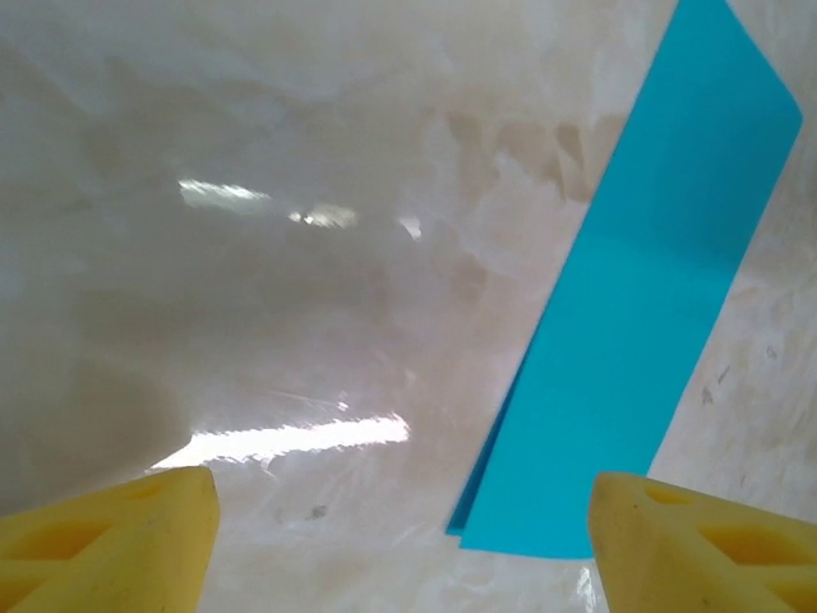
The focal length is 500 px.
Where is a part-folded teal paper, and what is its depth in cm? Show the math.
Location: (710, 133)
Opposite edges: (527, 553), (750, 40)
Apparent size = √((750 − 527)² + (553 − 40)²) = 559 px
Real size ≈ 19.3 cm
Distance from the camera = focal length × real size ÷ apparent size = 500 × 19.3 ÷ 559 = 17.3 cm
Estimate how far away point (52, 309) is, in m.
0.087
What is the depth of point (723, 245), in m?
0.193
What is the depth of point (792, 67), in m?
0.187
